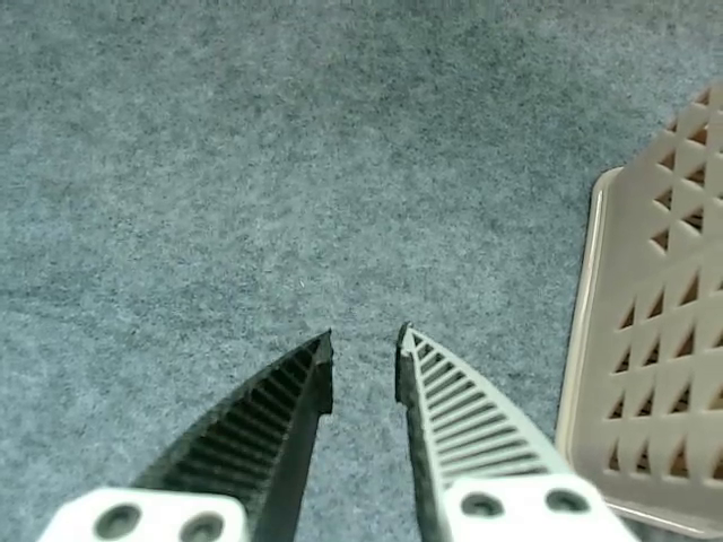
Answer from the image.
additional distance the surface at (374, 58) beyond the surface at (32, 341): 5 centimeters
Euclidean the surface at (374, 58)–the basket seen at (655, 339): 17 centimeters
the basket seen at (655, 339) distance from lens: 15 centimeters
farther of the surface at (569, 188) and the surface at (41, 477): the surface at (569, 188)
the surface at (384, 386) z-depth: 19 centimeters
